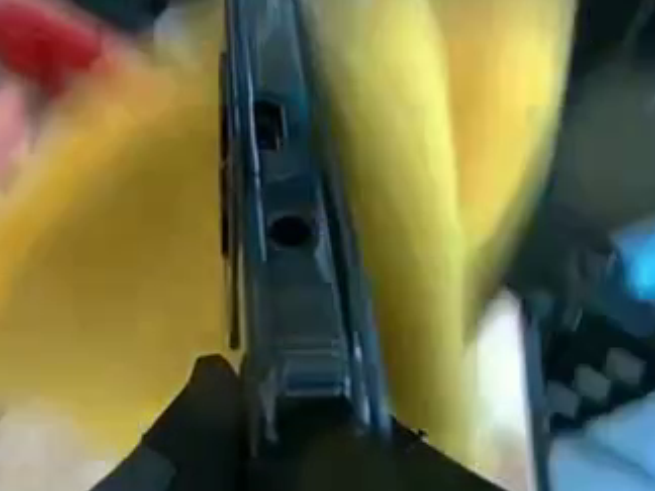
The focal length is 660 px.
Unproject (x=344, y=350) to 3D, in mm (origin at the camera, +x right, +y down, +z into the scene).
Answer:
(2, 12, 74)

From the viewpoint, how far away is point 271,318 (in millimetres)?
74

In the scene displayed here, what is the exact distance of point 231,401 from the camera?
85 mm

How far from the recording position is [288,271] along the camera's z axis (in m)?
0.08

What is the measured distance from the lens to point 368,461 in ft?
0.23

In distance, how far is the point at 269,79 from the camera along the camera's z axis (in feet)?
0.31

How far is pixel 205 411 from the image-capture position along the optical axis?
8.1 centimetres

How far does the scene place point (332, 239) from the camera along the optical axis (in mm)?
82

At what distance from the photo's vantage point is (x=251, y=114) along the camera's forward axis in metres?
0.09

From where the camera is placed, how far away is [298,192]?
0.08 m
